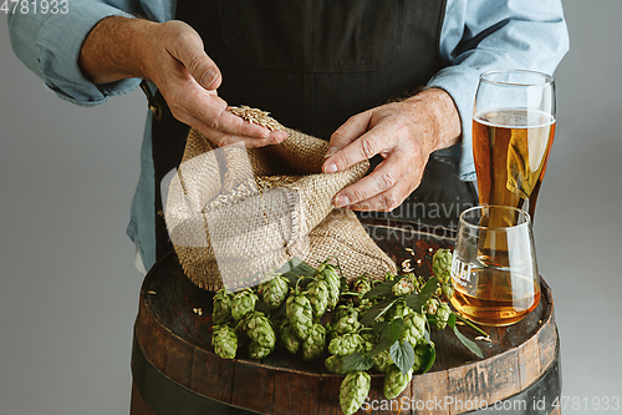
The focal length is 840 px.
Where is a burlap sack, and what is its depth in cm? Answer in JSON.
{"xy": [264, 212], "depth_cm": 101.3}
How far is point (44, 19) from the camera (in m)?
1.29
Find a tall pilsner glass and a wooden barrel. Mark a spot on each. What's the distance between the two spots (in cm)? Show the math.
Tall pilsner glass: at (513, 136), depth ~ 101.8 cm
Wooden barrel: at (310, 385), depth ~ 85.7 cm
Difference across the image ~ 36.5 cm
Depth difference = 101.8 - 85.7 = 16.1 cm
Distance = sqrt(difference across the image**2 + depth difference**2) = sqrt(36.5**2 + 16.1**2) = 39.9 cm
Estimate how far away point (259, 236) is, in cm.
99.6
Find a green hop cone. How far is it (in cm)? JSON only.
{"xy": [299, 314], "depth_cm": 88.5}
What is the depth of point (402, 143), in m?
1.10
